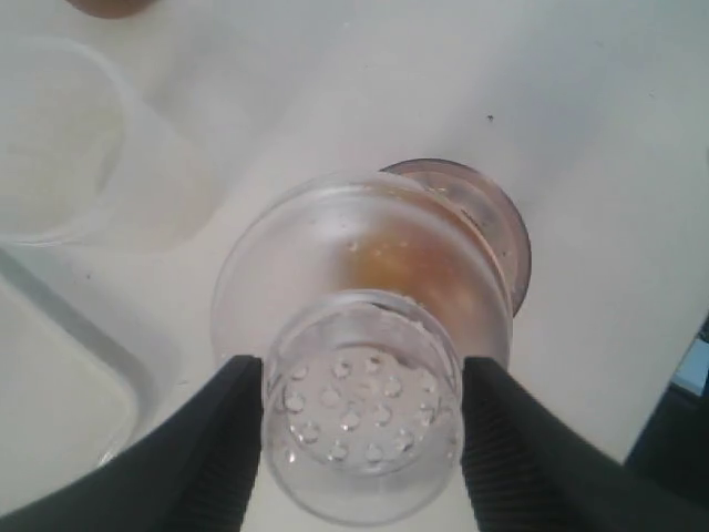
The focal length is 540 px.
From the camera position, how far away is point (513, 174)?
1.239 feet

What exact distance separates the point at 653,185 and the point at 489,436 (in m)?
0.34

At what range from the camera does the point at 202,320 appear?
14.88 inches

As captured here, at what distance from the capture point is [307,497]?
4.48 inches

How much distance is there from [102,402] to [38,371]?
1.98 inches

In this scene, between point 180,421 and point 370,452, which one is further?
point 370,452

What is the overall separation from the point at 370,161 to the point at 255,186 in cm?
8.3

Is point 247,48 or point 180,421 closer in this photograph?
point 180,421

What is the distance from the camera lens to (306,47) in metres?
0.39

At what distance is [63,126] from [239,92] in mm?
120

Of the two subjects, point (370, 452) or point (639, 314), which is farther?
point (639, 314)

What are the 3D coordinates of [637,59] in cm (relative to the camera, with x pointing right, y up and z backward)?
(19.6, 12.6, -38.1)

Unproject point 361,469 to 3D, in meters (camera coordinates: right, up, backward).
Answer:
(0.002, -0.046, -0.112)

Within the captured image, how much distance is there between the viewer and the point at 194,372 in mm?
374

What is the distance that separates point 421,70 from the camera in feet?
1.27

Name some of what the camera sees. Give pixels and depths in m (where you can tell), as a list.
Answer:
- clear domed cap (332, 261)
- frosted plastic cup (67, 144): 0.336 m

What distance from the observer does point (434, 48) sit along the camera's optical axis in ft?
1.27

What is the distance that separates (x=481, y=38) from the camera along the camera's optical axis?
0.39 meters
